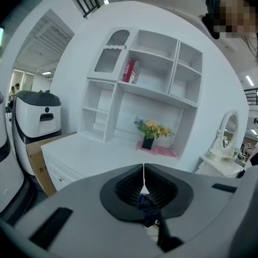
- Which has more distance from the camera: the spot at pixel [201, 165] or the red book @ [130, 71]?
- Probably the spot at pixel [201, 165].
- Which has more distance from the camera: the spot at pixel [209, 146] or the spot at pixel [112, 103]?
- Probably the spot at pixel [209, 146].
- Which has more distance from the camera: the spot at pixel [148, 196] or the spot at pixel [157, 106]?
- Probably the spot at pixel [157, 106].
